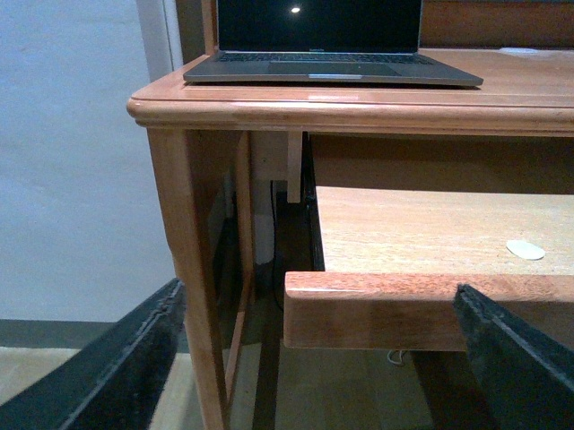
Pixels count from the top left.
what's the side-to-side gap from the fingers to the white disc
6.5 inches to the right
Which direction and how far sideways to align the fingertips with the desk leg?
4.6 inches to the left
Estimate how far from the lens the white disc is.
10.1 inches
